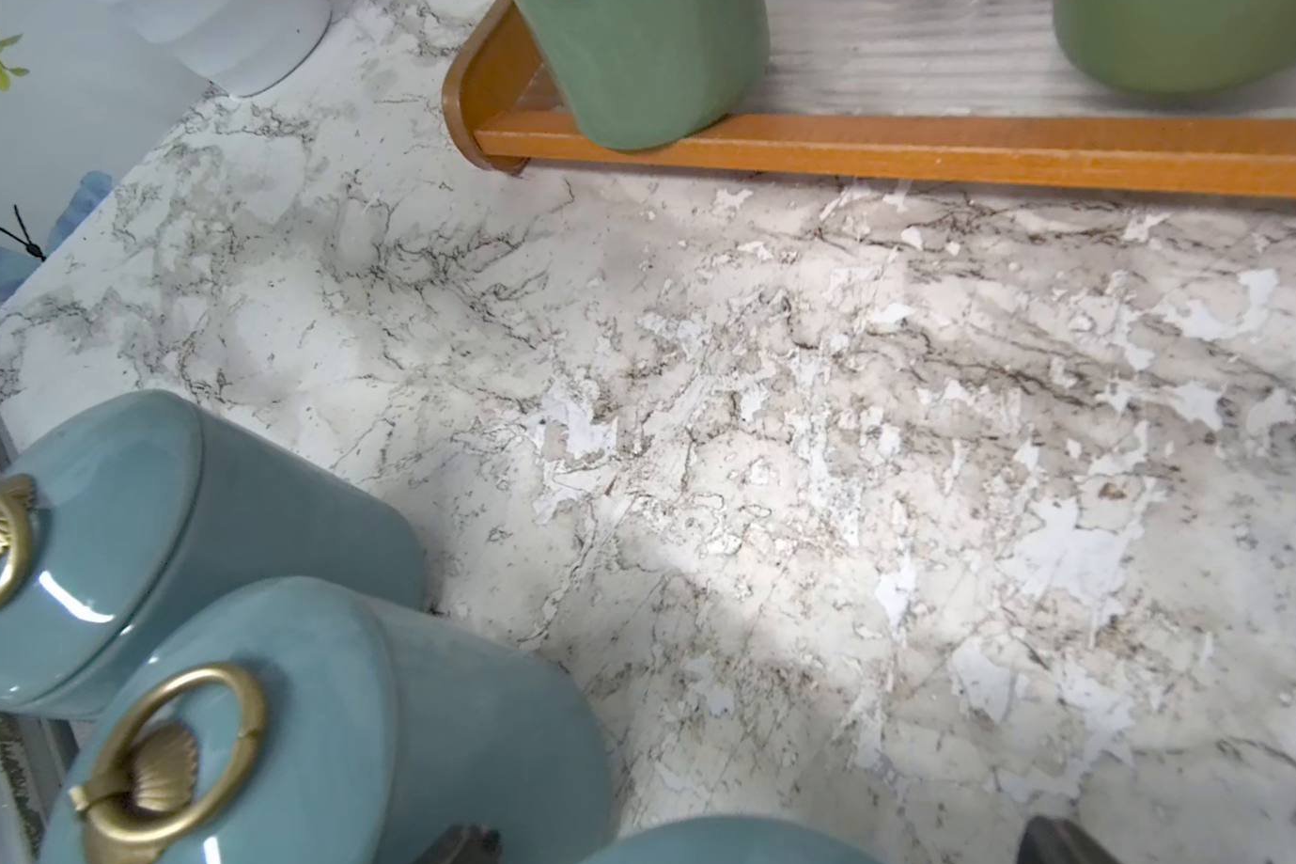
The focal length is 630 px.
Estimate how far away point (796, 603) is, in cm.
16.7
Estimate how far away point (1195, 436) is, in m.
0.151
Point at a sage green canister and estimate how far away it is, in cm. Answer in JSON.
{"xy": [648, 23], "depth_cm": 18.5}
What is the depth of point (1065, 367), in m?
0.168
